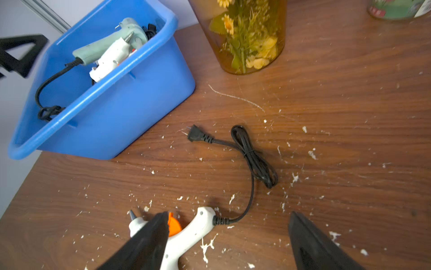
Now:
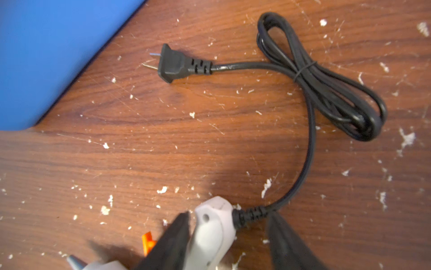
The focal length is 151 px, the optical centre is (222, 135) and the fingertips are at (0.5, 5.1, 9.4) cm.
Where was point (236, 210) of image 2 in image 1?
[216, 214]
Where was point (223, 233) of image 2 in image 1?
[207, 222]
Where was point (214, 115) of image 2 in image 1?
[211, 160]
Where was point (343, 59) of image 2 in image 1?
[272, 138]
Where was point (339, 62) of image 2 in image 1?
[270, 139]
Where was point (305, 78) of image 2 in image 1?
[247, 157]
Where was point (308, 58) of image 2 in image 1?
[251, 147]
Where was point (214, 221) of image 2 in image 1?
[205, 215]
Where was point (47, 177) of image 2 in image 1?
[115, 188]
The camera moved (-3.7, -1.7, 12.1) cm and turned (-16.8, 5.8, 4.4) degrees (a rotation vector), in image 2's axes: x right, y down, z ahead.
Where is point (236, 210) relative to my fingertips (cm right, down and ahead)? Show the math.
In image 1: (216, 214)
Lens distortion: small, but non-square pixels can throw off triangulation
Depth ≈ 10.8 cm
Right of the camera ≈ 1.0 cm
Down from the camera ≈ 5.0 cm
From the fingertips = (right, down, depth) − fingertips = (1.0, 5.0, 10.8) − (0.5, 5.1, 9.4) = (0.5, -0.1, 1.4) cm
Between the fingers? maybe
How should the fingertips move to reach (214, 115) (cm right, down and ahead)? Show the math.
In image 1: (211, 160)
Lens distortion: small
Without the rotation = (211, 160) rotated by (16.8, -5.8, -4.4) degrees = (196, 117)
Disparity in x = 196 − 214 = -18 px
Pixels from centre = 196 − 222 = -26 px
Depth = (focal length × move right − pixels from centre × move ahead) ÷ disparity = (151 × (-3.7) − (-26) × 12.1) ÷ (-18) = (-558.7 − (-314.6)) ÷ (-18) = -244.1 ÷ (-18) = 13.6 cm
Right of the camera = (x − centre x) × depth ÷ focal length = (214 − 222) × 13.6 ÷ 151 = -0.7 cm
Down from the camera = (y − centre y) × depth ÷ focal length = (115 − 135) × 13.6 ÷ 151 = -1.8 cm
From the fingertips = (right, down, depth) − fingertips = (-0.7, -1.8, 13.6) − (0.5, 5.1, 9.4) = (-1.2, -6.9, 4.2) cm
Between the fingers? no
